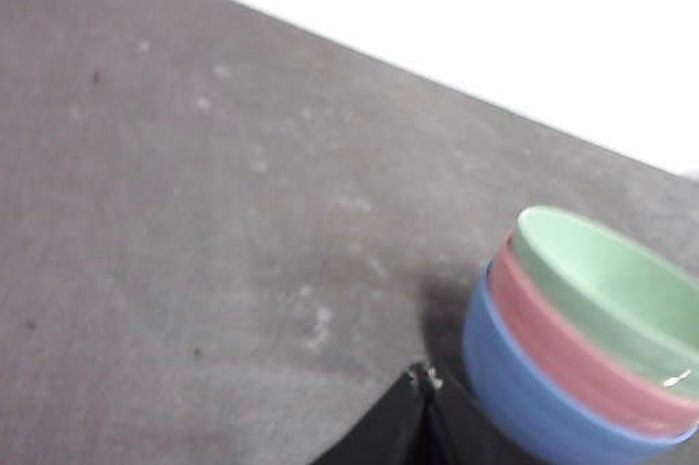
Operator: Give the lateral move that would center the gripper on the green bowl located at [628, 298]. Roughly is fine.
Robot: Best guess: 14 centimetres to the right.
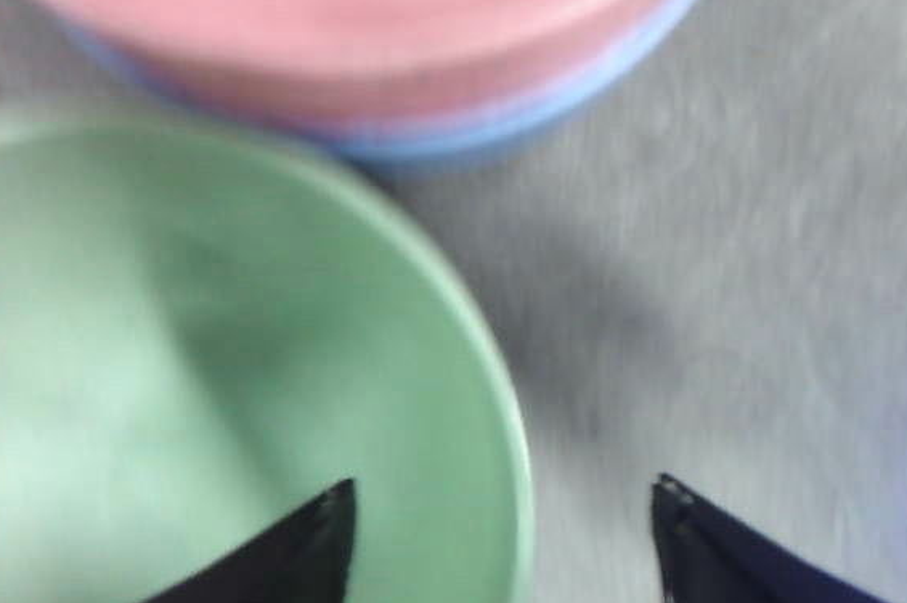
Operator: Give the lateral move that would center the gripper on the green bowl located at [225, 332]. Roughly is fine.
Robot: Best guess: 8 centimetres to the left.
